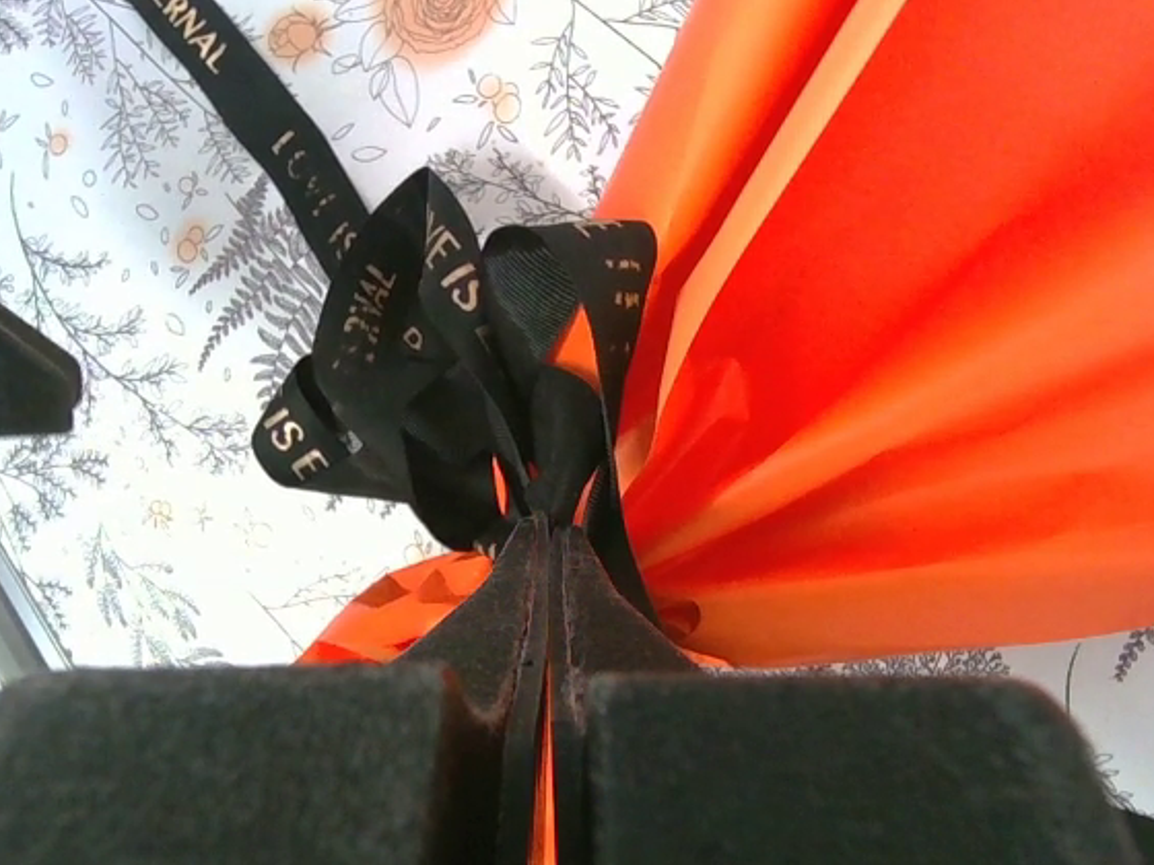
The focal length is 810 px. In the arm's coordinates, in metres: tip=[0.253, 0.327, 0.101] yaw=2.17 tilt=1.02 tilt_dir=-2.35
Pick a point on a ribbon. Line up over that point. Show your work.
Ribbon: pixel (427, 394)
Going straight down, the gripper lands at: (647, 541)
Error right in the picture: about -0.034 m
Error up in the picture: about 0.032 m
Picture right, in the arm's axes = (cos(yaw), sin(yaw)) = (cos(2.17), sin(2.17)) = (-0.564, 0.826)
Picture up, in the arm's axes = (-sin(yaw), cos(yaw)) = (-0.826, -0.564)
Move = error right * picture right + error up * picture up = -0.034 * (-0.564, 0.826) + 0.032 * (-0.826, -0.564) = (-0.007, -0.046) m
Goal = tip + move = (0.253, 0.327) + (-0.007, -0.046) = (0.246, 0.281) m
Distance to move = sqrt((-0.007)^2 + (-0.046)^2) = 0.047 m
Lined up before the move (within 0.02 m)? 0.047 >= 0.02, so no
